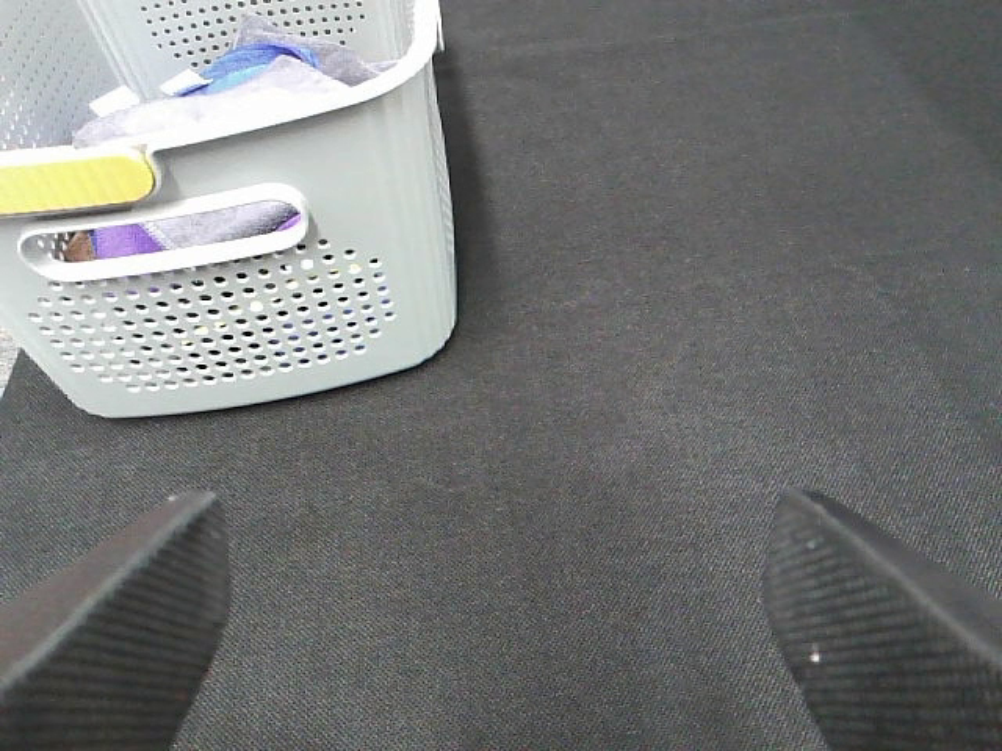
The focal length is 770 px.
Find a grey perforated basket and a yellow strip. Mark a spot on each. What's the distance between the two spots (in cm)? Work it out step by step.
Grey perforated basket: at (230, 324), depth: about 36.9 cm
Yellow strip: at (79, 180), depth: about 28.5 cm
Difference across the image: about 5.7 cm
Depth difference = 36.9 - 28.5 = 8.4 cm
Distance = sqrt(difference across the image^2 + depth difference^2) = sqrt(5.7^2 + 8.4^2) = 10.2 cm
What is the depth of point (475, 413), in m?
0.416
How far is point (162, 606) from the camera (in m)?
0.095
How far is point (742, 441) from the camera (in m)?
0.392
